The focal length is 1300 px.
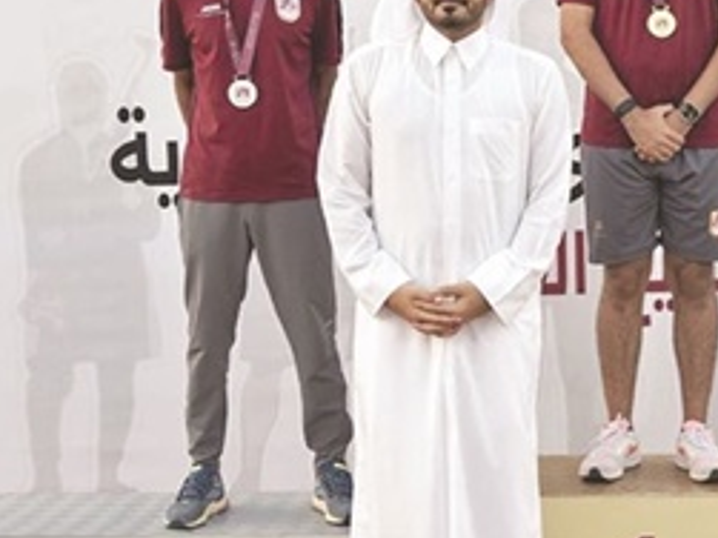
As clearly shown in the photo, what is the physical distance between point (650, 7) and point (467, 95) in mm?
656

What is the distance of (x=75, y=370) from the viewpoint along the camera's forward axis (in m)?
4.33

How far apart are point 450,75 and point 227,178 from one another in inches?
26.1

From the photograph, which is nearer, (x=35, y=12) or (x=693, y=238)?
(x=693, y=238)

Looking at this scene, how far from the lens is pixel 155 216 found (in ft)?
14.1

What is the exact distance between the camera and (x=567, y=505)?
10.4 ft

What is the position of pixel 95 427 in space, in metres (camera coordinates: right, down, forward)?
(-0.86, 0.52, 4.35)

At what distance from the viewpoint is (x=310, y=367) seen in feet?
10.9

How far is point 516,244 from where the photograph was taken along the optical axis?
290cm

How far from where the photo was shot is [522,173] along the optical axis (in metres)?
2.94

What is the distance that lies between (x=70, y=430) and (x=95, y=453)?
0.11 m

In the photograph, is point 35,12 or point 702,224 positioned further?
point 35,12

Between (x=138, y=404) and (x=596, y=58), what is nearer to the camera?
(x=596, y=58)

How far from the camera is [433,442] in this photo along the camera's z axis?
114 inches

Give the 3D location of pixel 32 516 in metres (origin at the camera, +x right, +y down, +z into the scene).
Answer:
(-0.86, 0.65, 3.54)

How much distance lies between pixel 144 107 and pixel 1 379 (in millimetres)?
999

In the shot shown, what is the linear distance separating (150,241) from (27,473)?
0.86 m

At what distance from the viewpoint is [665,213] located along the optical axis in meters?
3.30

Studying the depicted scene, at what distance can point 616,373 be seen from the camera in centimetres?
343

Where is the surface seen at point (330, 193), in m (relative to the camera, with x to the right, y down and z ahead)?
(-0.06, -0.17, 2.99)

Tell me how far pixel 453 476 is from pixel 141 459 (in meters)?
1.75
